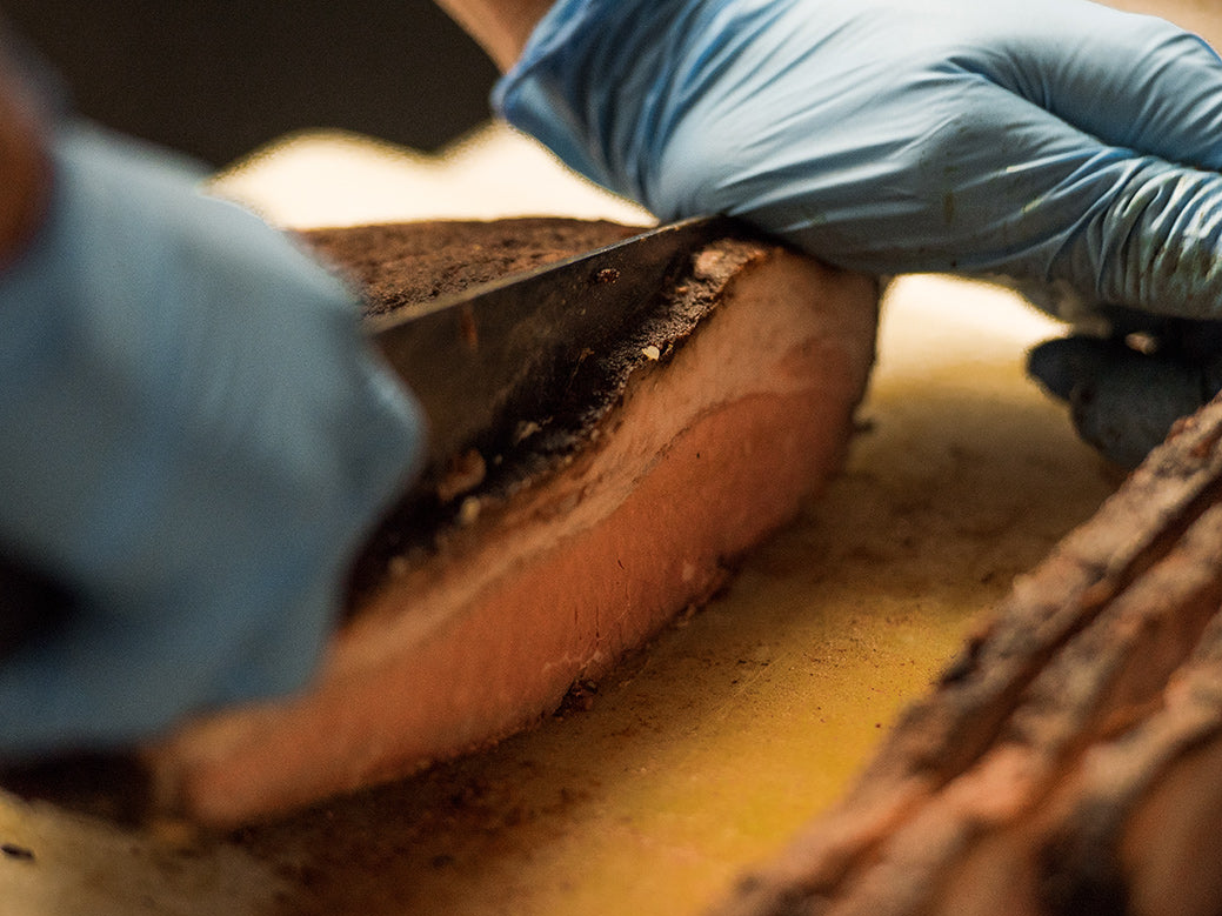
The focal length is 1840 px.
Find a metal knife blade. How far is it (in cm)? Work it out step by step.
Location: (525, 328)
Endpoints: (409, 388), (725, 220)
Span in pixels = √((725 − 409)² + (388 − 220)²) = 358 px
Actual span ≈ 8.0 cm
Distance = focal length × actual span / span in pixels = 1840 × 8.0 / 358 = 41.1 cm
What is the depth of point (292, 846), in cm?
39.3
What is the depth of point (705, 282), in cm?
46.4
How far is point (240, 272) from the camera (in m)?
0.320
